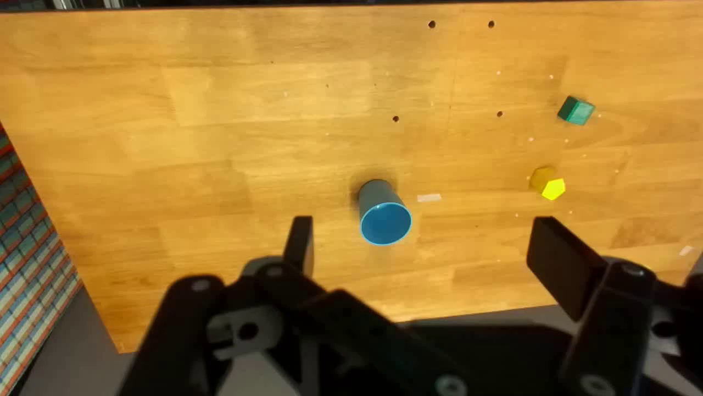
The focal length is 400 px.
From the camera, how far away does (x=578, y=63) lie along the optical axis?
1.843ft

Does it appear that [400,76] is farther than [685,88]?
No

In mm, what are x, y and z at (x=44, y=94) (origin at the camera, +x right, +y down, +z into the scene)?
(-385, -131, 502)

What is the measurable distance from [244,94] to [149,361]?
493mm

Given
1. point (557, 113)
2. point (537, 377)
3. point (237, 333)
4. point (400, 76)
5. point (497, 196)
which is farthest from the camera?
point (497, 196)

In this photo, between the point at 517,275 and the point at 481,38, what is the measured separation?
451 mm

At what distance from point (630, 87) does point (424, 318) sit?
52.3cm

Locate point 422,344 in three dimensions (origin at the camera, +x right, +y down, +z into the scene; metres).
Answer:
(0.013, 0.028, 0.078)

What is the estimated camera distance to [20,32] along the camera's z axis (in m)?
0.465

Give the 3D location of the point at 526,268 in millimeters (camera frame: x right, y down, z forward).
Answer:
(324, 129, 758)

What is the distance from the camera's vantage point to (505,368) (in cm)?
8.3

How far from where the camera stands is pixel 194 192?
1.956ft

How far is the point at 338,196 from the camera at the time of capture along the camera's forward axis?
0.628 m

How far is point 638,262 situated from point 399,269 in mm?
477

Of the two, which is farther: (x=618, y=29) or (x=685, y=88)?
(x=685, y=88)

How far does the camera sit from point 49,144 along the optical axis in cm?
53.5

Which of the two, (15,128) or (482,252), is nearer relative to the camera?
(15,128)

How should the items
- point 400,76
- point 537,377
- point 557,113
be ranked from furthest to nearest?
point 557,113
point 400,76
point 537,377

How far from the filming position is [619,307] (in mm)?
94

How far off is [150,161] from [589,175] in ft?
2.224

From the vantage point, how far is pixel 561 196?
0.679m

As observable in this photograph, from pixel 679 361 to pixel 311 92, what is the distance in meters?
0.489

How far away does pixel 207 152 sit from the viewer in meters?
0.566
